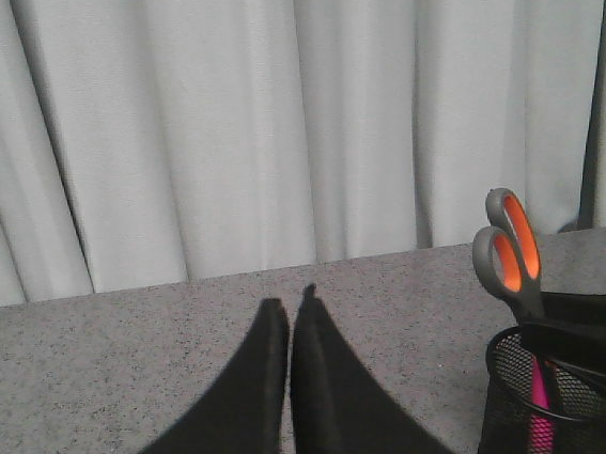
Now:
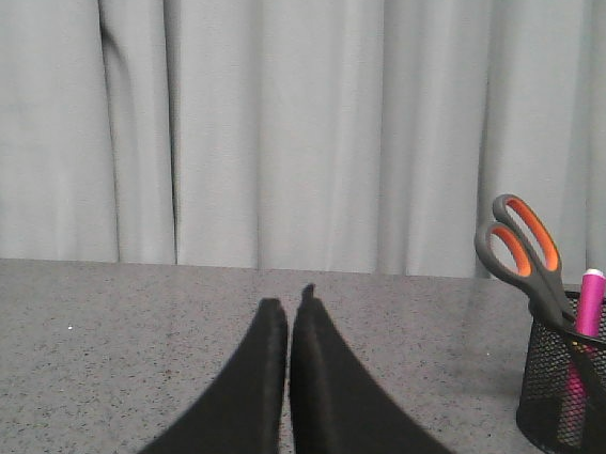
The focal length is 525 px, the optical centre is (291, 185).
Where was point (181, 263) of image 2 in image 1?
[99, 289]
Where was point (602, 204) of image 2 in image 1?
[540, 153]
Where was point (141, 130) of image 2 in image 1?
[17, 157]
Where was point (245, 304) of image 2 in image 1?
[177, 343]
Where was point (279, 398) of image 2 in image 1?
on the gripper
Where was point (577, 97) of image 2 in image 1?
[514, 52]
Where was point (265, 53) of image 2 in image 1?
[154, 39]
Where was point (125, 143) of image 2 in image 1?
[1, 171]
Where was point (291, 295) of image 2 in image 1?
[227, 316]
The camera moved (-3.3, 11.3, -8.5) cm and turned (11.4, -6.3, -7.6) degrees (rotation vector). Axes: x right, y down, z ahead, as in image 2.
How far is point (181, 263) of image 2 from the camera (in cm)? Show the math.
Match in image 1: (99, 289)
Lens distortion: small
Corrected for the turn = (99, 289) rotated by (-11.4, 6.3, 7.6) degrees = (134, 374)
Parallax in y = 374 - 263 = 111 px
Pixels from centre = 374 - 185 = 189 px
Depth = (focal length × move down - pixels from centre × move ahead) / parallax = (525 × 11.3 - 189 × (-8.5)) / 111 = (5932.5 - (-1606.5)) / 111 = 7539 / 111 = 67.9 cm
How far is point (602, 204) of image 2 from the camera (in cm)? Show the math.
Match in image 1: (540, 153)
Lens distortion: small
Corrected for the turn = (540, 153) rotated by (-11.4, 6.3, 7.6) degrees = (614, 299)
Parallax in y = 299 - 204 = 95 px
Pixels from centre = 299 - 185 = 114 px
Depth = (focal length × move down - pixels from centre × move ahead) / parallax = (525 × 11.3 - 114 × (-8.5)) / 95 = (5932.5 - (-969)) / 95 = 6901.5 / 95 = 72.6 cm
